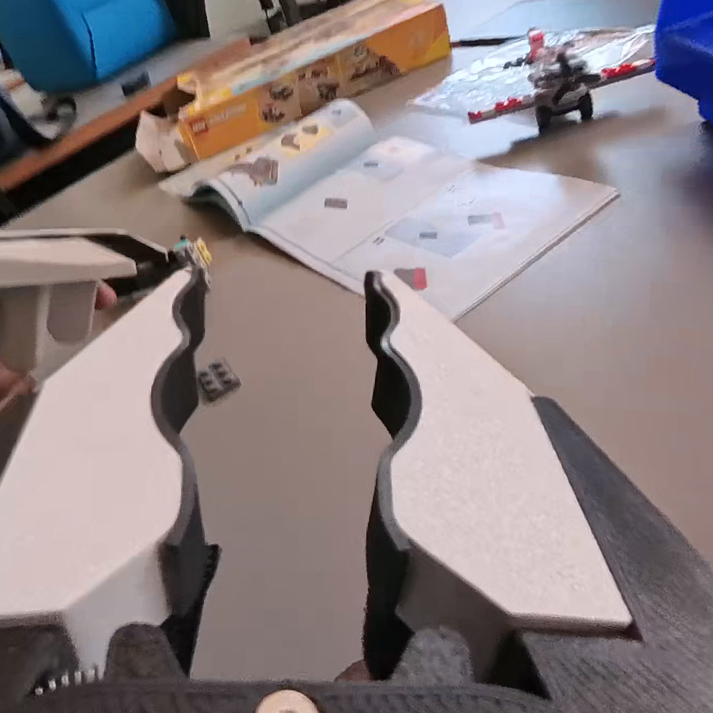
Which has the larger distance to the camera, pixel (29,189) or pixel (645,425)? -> pixel (29,189)
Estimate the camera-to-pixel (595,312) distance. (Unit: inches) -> approximately 9.9 inches
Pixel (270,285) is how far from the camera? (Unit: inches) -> approximately 13.5 inches
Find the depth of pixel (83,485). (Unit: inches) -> approximately 2.9 inches
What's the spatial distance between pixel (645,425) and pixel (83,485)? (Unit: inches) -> approximately 7.3 inches
